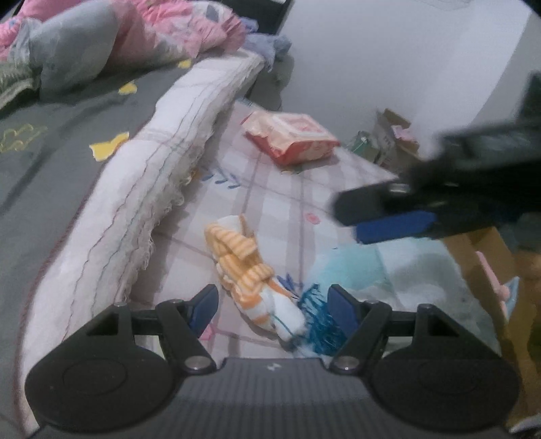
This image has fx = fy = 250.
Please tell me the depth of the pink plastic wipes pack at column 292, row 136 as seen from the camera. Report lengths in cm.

approx. 39.6 cm

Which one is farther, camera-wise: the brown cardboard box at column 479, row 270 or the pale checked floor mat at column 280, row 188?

the pale checked floor mat

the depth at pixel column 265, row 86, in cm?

approx. 168.0 cm

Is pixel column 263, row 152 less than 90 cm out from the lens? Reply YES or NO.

YES

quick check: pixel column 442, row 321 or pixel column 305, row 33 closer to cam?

pixel column 442, row 321

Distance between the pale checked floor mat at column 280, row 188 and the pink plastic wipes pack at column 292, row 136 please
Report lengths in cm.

approx. 9.8 cm

